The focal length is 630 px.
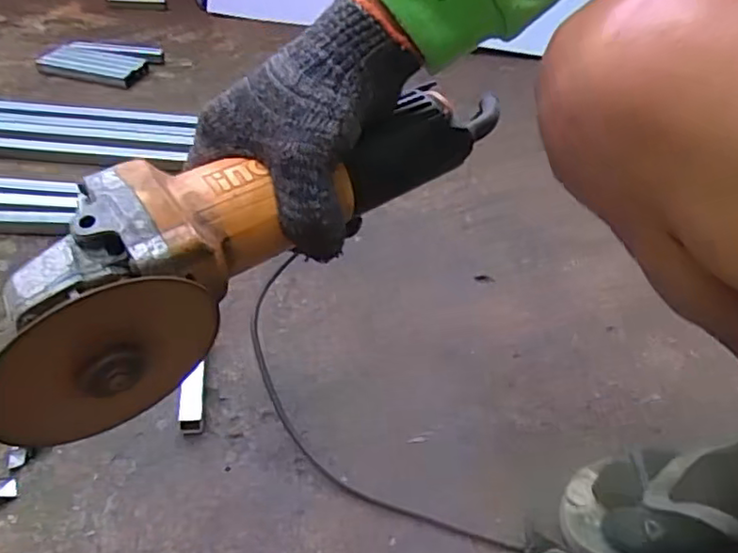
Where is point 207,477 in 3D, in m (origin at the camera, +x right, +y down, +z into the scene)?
(-0.140, 0.174, 0.546)

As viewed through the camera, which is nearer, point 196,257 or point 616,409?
point 196,257

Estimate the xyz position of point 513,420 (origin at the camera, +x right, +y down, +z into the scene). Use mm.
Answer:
(143, 143, 625)

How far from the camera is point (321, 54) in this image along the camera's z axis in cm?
30.0

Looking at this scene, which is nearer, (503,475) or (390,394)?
(503,475)

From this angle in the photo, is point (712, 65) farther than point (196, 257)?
No

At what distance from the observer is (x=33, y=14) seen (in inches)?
48.91

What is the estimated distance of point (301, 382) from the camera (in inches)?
24.73

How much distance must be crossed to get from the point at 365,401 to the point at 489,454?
128 mm

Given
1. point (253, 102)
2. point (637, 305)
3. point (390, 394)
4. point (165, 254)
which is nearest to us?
point (165, 254)

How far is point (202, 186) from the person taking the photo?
1.002ft

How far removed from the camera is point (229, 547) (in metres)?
0.50

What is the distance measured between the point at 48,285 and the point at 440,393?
0.45 m

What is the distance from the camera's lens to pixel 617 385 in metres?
0.66

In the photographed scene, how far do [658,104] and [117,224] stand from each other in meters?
0.23

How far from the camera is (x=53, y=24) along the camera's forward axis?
123.2cm

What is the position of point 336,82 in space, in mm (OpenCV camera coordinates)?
(-15, -92, 299)

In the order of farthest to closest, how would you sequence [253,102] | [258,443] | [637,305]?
[637,305] > [258,443] > [253,102]

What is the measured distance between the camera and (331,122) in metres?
0.30

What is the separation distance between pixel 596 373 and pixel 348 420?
274mm

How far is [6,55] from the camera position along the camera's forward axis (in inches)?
43.41

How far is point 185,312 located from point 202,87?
2.896 feet

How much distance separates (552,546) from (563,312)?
31.0 cm
